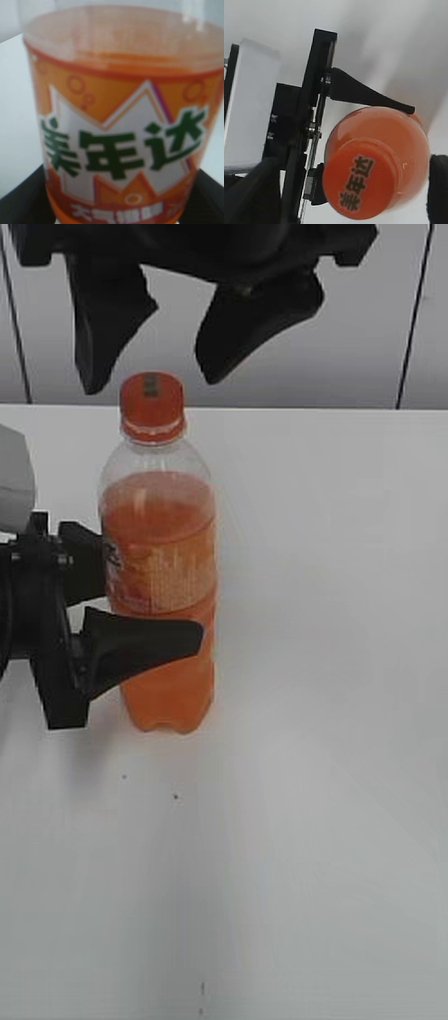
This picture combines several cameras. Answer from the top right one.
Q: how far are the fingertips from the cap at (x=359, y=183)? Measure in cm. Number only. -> 0.5
